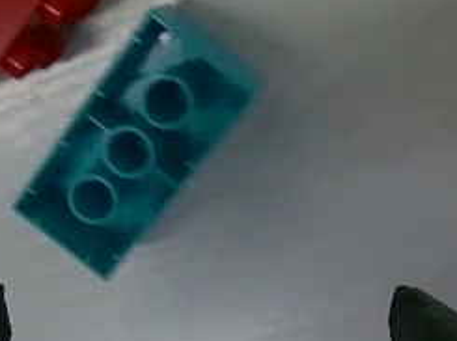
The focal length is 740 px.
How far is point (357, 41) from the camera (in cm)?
18.3
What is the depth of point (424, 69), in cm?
18.2
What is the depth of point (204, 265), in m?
0.209
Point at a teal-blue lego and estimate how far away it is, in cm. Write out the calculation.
Pixel: (178, 88)
Edge pixels: (86, 103), (189, 180)
Size in the image = sqrt((189 - 86)^2 + (180 - 103)^2) = 129 px
Real size ≈ 3.1 cm
Distance from the camera = focal length * real size / size in the image = 740 * 3.1 / 129 = 17.8 cm
